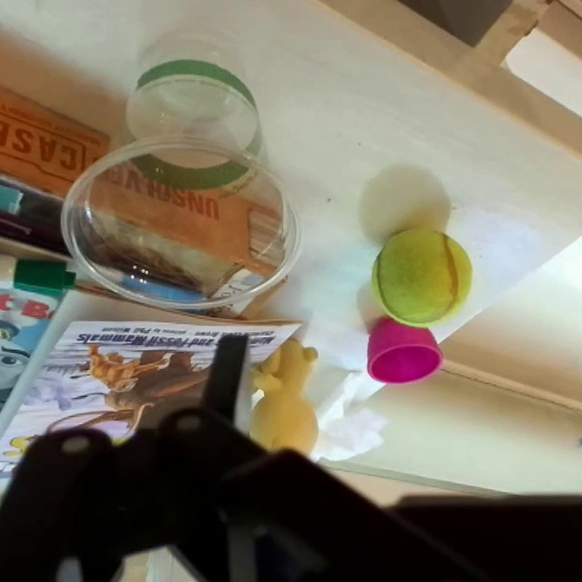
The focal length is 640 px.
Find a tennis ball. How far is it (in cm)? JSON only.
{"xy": [422, 266], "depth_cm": 38.4}
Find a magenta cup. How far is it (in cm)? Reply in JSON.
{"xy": [402, 350], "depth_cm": 49.4}
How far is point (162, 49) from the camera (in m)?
0.302
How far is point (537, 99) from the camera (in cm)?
39.3
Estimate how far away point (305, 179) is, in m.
0.381
